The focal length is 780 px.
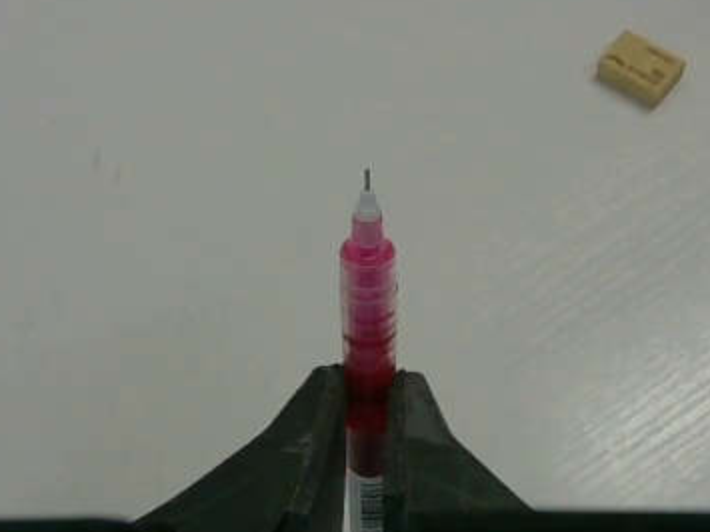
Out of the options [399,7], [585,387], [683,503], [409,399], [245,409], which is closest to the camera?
[409,399]

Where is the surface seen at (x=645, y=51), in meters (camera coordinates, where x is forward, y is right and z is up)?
(0.346, 0.130, 0.096)

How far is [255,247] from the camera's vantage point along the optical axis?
0.366 metres

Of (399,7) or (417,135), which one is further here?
(399,7)

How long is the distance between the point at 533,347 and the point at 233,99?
7.75 inches

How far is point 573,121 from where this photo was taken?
0.353 metres

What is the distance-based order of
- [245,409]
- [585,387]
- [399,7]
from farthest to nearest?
1. [399,7]
2. [245,409]
3. [585,387]

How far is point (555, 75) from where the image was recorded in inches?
14.36

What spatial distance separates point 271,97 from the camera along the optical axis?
397 millimetres

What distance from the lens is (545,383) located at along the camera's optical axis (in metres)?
0.311

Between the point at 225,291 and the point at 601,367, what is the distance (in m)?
0.169

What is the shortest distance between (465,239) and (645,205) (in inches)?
3.09

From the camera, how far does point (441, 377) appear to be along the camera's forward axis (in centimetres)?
32.2

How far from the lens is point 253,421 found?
0.333m

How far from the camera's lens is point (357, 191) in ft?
1.197

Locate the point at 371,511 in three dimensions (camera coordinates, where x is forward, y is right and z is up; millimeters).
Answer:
(162, 3, -51)

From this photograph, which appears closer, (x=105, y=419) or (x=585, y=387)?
(x=585, y=387)

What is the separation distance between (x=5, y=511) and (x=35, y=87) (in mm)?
224

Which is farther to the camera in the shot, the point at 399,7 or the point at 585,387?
the point at 399,7

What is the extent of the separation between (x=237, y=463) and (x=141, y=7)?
394mm

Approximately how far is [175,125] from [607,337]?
23.6cm

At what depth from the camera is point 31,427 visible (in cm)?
35.7

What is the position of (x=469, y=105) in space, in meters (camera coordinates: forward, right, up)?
(0.369, 0.054, 0.075)
